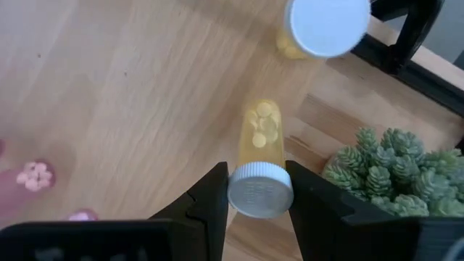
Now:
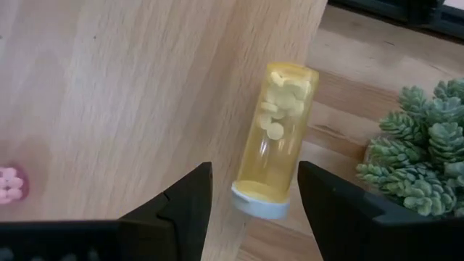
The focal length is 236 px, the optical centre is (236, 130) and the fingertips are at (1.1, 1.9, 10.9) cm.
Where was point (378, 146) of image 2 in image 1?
[332, 172]
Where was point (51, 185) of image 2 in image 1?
[75, 180]
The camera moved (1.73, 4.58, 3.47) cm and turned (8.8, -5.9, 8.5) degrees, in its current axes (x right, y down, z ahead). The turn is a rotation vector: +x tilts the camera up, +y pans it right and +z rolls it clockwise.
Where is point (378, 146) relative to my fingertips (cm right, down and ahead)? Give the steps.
Same point in image 1: (332, 172)
Lens distortion: small
Corrected for the turn = (332, 172) rotated by (-8.8, 5.9, -8.5) degrees = (374, 196)
Disparity in y = 196 − 146 = 50 px
Pixels from centre = 196 − 130 = 66 px
Depth = (focal length × move down − pixels from centre × move ahead) ÷ disparity = (236 × 4.58 − 66 × 3.47) ÷ 50 = (1080.88 − 229.02) ÷ 50 = 851.86 ÷ 50 = 17.0 cm
Right of the camera = (x − centre x) × depth ÷ focal length = (378 − 236) × 17.0 ÷ 236 = 10.2 cm
Down from the camera = (y − centre y) × depth ÷ focal length = (146 − 130) × 17.0 ÷ 236 = 1.2 cm
From the fingertips = (right, down, depth) − fingertips = (10.2, 1.2, 17.0) − (1.1, 1.9, 10.9) = (9.1, -0.7, 6.1) cm
Would closing now pinch that exact spot? no
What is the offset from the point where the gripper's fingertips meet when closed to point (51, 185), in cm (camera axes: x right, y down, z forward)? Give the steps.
Same point in image 1: (75, 180)
Lens distortion: small
Corrected for the turn = (75, 180) rotated by (-8.8, 5.9, -8.5) degrees = (113, 237)
Disparity in x = 113 − 51 = 62 px
Pixels from centre = 113 − 236 = -123 px
Depth = (focal length × move right − pixels from centre × move ahead) ÷ disparity = (236 × 1.73 − (-123) × 3.47) ÷ 62 = (408.28 − (-426.81)) ÷ 62 = 835.09 ÷ 62 = 13.5 cm
Right of the camera ≈ -10.8 cm
Down from the camera ≈ 3.2 cm
From the fingertips = (right, down, depth) − fingertips = (-10.8, 3.2, 13.5) − (1.1, 1.9, 10.9) = (-11.9, 1.3, 2.6) cm
Would closing now pinch that exact spot? no
